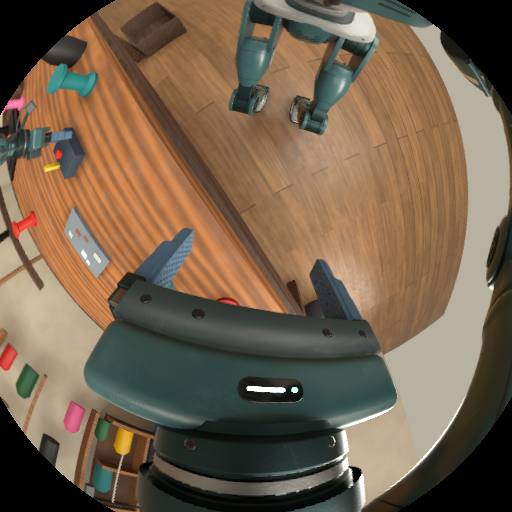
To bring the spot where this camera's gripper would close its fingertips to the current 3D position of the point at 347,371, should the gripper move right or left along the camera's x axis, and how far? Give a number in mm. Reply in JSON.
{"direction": "right", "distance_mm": 33}

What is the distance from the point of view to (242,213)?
118.5 cm

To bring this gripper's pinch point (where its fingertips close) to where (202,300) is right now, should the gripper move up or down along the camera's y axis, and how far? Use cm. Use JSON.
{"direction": "down", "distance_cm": 1.9}

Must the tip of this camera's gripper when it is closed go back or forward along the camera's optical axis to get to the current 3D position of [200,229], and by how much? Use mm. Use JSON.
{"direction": "forward", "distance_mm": 221}

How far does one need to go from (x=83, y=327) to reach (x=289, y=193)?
9.423 feet

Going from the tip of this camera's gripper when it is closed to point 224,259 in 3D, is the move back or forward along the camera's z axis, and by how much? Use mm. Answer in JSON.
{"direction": "forward", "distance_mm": 259}

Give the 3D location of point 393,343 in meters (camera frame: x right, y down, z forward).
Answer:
(2.531, 1.611, 2.257)

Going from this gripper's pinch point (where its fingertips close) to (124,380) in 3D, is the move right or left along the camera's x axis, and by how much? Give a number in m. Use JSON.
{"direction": "left", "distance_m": 0.033}

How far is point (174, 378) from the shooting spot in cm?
3.4

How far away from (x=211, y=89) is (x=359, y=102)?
100.2cm

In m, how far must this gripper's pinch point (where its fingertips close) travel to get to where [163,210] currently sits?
0.303

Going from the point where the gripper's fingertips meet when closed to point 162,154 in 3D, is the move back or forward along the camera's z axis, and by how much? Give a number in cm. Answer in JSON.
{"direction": "forward", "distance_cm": 13.4}

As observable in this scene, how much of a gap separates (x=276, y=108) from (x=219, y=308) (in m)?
1.216

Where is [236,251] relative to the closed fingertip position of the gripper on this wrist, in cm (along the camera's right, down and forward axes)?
(-4.4, -0.8, 24.8)

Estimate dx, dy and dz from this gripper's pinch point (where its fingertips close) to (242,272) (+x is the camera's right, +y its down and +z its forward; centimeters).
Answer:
(-3.2, 4.3, 27.7)

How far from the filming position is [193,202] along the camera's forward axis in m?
0.343

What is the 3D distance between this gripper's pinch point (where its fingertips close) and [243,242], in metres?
0.306

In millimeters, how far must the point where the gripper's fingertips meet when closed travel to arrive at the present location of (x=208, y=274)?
310

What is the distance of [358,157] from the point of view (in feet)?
3.116

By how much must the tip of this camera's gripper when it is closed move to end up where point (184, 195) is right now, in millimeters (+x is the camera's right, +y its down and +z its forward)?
(-150, -125, 182)
